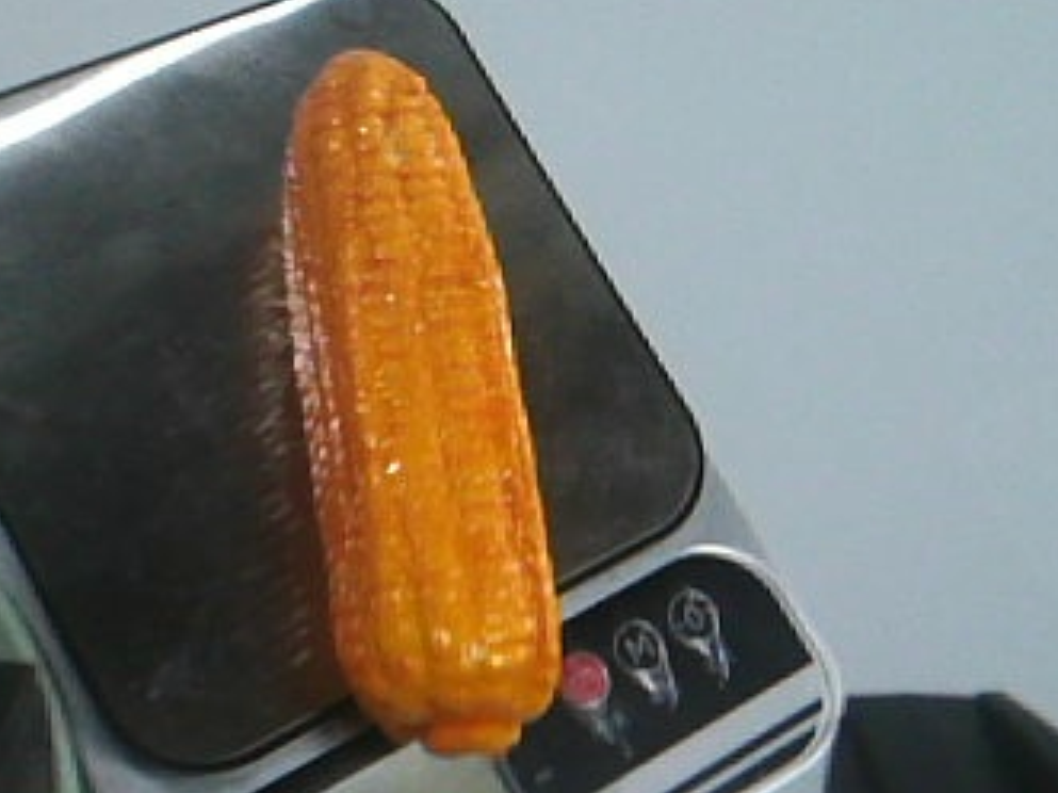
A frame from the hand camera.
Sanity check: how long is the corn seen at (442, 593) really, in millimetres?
131 mm

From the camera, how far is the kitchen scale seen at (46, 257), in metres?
0.302 m

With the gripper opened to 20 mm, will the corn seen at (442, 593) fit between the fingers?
no

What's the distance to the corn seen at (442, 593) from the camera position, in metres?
0.260 m

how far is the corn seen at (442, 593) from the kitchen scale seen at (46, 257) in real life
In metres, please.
0.106 m

